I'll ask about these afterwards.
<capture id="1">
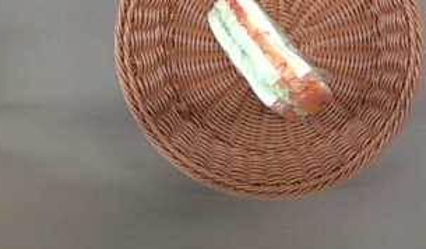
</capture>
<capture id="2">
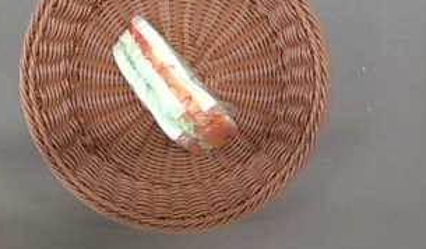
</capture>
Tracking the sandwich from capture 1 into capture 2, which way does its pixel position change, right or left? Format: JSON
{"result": "left"}
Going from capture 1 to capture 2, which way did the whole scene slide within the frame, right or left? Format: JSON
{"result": "left"}
